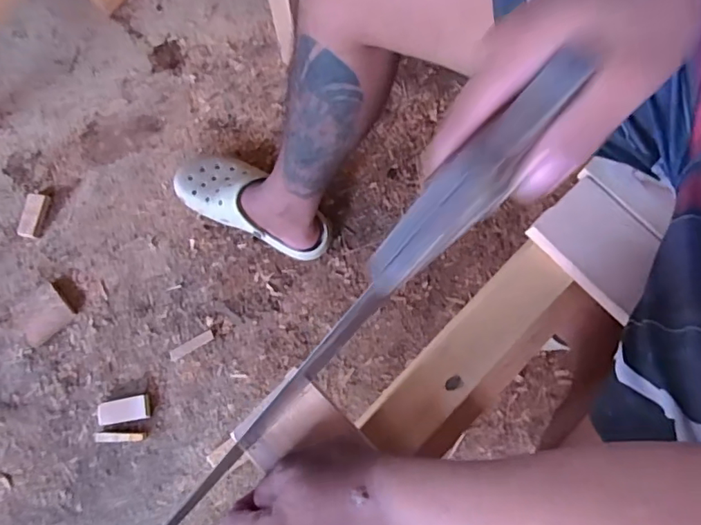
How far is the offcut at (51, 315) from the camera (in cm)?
86.9
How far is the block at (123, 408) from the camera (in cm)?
83.1
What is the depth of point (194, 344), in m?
0.85
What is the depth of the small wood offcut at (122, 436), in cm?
82.3
